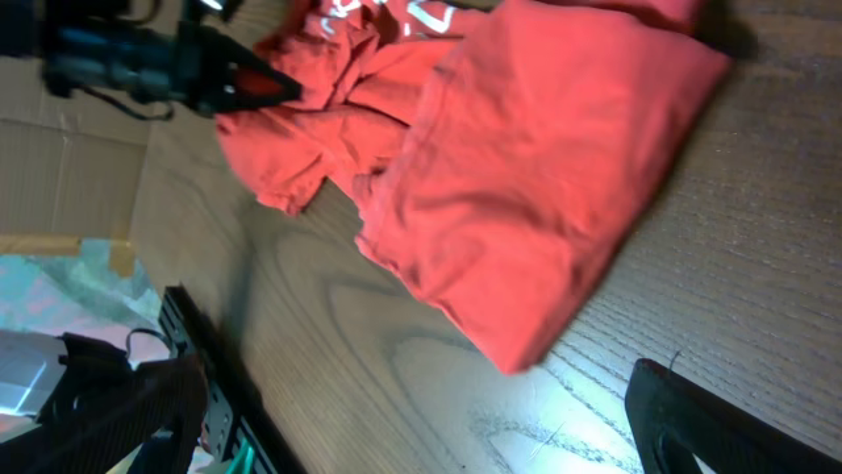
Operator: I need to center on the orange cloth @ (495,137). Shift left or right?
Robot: Right.
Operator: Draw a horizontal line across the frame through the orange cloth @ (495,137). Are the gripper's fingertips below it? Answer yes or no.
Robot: Yes.
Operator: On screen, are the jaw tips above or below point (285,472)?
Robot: Above.
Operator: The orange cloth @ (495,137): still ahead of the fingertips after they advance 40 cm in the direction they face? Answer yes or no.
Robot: No.
